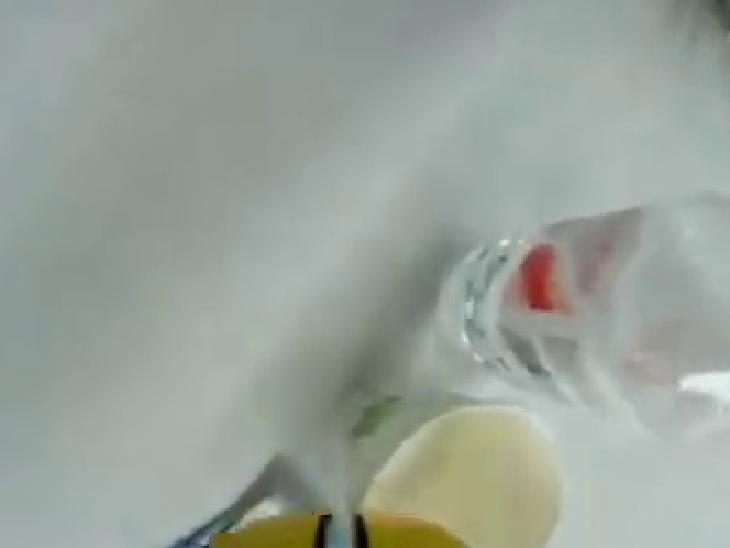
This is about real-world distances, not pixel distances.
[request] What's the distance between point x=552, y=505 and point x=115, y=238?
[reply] Approximately 18.4 centimetres.
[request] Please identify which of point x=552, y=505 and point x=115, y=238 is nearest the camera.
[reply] Point x=552, y=505.
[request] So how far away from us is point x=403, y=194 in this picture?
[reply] Approximately 19.5 centimetres.
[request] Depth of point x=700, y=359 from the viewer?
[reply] Approximately 7.4 centimetres.
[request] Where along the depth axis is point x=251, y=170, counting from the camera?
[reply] Approximately 18.1 centimetres.
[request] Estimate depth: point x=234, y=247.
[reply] Approximately 17.8 centimetres.
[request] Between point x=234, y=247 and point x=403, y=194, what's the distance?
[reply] Approximately 7.4 centimetres.
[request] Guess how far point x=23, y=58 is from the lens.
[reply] Approximately 15.7 centimetres.
